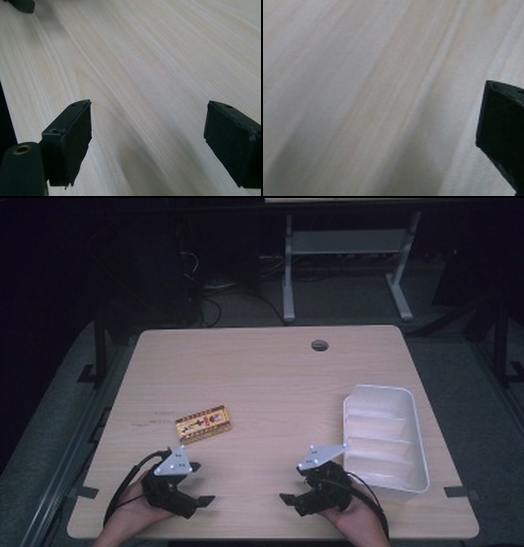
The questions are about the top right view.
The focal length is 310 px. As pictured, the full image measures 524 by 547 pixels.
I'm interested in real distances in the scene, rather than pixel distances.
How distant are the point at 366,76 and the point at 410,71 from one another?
0.066ft

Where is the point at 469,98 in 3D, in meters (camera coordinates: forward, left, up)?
(0.142, -0.032, 0.000)

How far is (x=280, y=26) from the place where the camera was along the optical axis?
13.7cm

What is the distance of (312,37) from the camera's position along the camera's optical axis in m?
0.138

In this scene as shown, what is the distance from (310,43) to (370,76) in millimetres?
32

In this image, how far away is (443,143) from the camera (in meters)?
0.133

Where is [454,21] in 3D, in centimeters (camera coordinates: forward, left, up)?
(15.6, -2.9, 3.8)

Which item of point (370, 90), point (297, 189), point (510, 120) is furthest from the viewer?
point (370, 90)

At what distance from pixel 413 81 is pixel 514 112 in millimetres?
59

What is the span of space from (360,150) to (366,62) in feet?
0.130

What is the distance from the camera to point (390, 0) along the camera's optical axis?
0.154m

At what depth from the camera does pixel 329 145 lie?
0.123 m

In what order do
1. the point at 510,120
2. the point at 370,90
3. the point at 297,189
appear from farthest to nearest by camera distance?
the point at 370,90
the point at 297,189
the point at 510,120

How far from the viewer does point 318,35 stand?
0.139 meters

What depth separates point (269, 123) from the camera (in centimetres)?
12.1

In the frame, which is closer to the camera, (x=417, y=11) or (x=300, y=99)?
(x=300, y=99)

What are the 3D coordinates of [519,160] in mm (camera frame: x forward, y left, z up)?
(87, -32, -16)

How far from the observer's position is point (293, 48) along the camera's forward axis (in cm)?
13.4

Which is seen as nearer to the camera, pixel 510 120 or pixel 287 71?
pixel 510 120

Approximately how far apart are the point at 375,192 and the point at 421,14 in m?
0.087

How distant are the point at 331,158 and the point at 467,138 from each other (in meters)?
0.057

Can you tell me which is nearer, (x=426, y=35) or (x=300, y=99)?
(x=300, y=99)

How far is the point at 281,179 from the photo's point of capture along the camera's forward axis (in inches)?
4.51
